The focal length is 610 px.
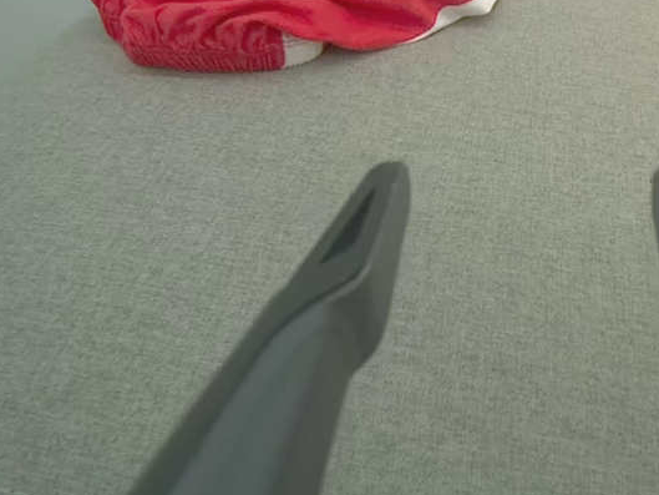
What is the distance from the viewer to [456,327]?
23.0cm

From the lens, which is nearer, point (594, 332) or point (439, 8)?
point (594, 332)

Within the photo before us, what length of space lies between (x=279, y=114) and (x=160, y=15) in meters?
0.076

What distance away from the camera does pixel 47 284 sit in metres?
0.262

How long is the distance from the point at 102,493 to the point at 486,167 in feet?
0.598

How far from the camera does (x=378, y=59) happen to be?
335mm

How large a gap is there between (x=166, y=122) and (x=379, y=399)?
0.169m

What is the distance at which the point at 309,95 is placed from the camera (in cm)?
31.7

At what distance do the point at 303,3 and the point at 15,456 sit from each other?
0.218 metres

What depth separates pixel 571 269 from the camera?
0.778 ft

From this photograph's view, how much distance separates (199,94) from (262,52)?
0.120 feet

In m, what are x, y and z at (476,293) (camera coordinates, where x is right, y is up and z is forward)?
(0.056, -0.018, 0.237)

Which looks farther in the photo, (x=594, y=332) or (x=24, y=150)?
(x=24, y=150)

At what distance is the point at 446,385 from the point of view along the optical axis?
0.221 metres

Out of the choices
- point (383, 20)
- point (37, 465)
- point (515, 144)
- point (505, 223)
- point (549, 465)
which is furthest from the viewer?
point (383, 20)

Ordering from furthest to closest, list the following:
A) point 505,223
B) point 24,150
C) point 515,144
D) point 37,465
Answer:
point 24,150 > point 515,144 > point 505,223 > point 37,465

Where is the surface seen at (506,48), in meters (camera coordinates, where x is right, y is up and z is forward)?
(0.100, 0.117, 0.337)

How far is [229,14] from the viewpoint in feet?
1.009

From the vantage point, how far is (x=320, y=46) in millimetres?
331

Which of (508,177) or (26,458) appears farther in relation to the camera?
(508,177)

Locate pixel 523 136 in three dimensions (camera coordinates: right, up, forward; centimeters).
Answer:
(9.2, 5.3, 28.5)

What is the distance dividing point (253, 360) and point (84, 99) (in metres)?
0.288

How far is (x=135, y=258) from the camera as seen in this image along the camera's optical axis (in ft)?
0.864
